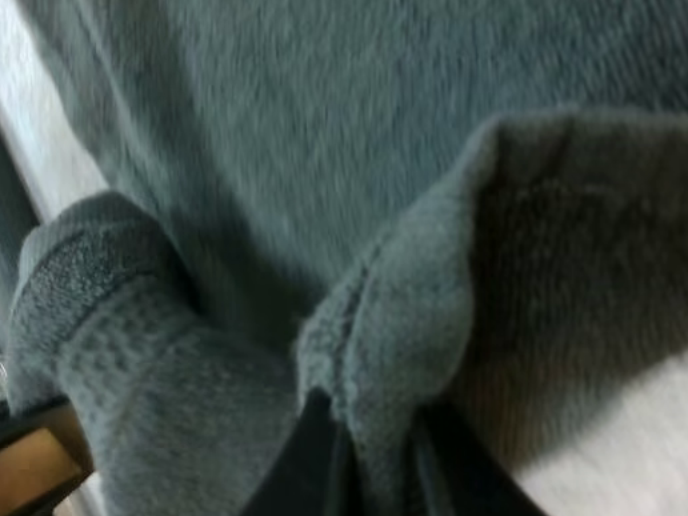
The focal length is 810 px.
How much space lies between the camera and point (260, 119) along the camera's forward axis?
0.576 ft

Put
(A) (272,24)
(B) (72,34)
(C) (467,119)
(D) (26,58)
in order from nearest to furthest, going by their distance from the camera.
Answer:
(C) (467,119)
(A) (272,24)
(B) (72,34)
(D) (26,58)

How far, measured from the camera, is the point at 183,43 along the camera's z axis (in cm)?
18.4

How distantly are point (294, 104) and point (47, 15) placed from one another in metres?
0.103

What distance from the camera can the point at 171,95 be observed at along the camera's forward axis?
0.197m

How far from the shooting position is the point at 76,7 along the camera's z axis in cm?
21.0

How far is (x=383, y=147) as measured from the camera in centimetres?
15.1

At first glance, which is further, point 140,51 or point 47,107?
point 47,107

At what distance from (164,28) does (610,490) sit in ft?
0.442

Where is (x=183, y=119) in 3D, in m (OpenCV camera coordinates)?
(-0.039, -0.034, 0.198)

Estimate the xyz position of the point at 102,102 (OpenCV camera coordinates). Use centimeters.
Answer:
(-6.7, -4.3, 22.8)

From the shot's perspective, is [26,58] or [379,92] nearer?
[379,92]

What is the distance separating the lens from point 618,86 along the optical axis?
0.109 metres

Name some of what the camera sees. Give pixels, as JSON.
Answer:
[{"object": "towel", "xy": [434, 323]}]

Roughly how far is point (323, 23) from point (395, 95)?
0.021m

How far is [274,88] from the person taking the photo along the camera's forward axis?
16.9cm

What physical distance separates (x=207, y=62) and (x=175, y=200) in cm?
4.9

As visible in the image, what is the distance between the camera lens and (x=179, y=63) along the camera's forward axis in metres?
0.189
